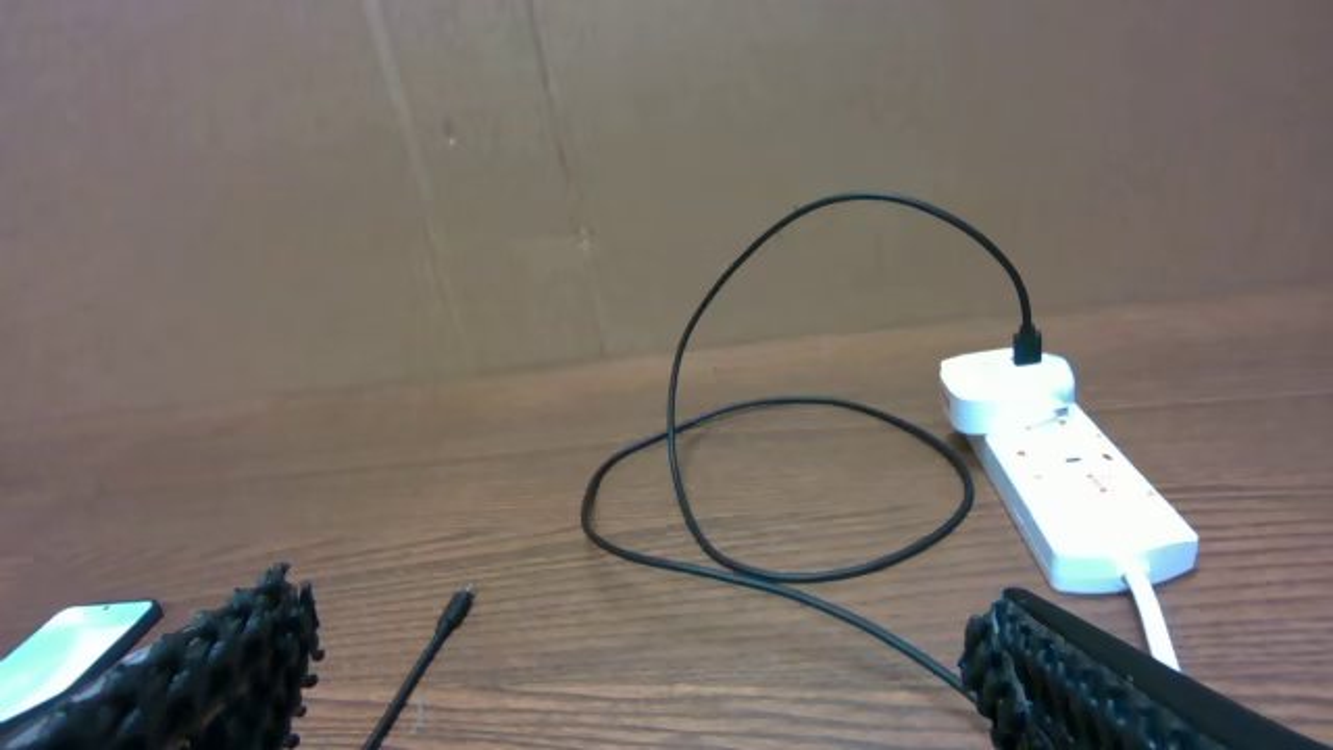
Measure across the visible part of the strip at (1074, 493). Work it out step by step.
Actual size ≈ 17.0 cm
Edge pixels: (970, 355), (1160, 607)
Size in the image = √((1160 - 970)² + (607 - 355)²) = 316 px
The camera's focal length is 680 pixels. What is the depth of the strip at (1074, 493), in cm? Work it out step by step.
Distance from the camera = focal length × actual size / size in the image = 680 × 17.0 / 316 = 36.6 cm
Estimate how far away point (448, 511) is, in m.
0.47
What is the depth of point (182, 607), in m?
0.43
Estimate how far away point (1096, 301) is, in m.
0.58
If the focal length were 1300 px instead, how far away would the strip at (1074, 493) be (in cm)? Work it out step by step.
Distance from the camera = focal length × actual size / size in the image = 1300 × 17.0 / 316 = 69.9 cm
